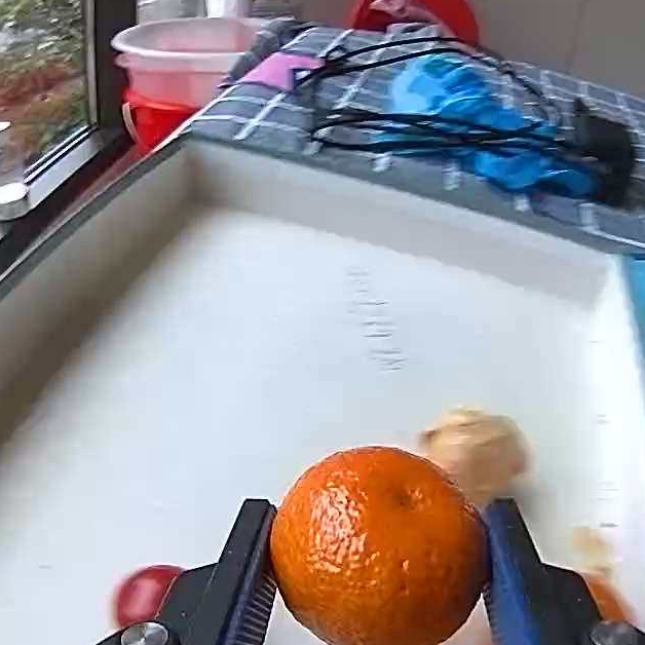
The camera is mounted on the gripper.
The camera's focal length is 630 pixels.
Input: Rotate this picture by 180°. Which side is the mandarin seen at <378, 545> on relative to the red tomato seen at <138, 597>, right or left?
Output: left
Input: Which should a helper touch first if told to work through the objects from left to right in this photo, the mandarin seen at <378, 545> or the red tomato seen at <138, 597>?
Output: the red tomato
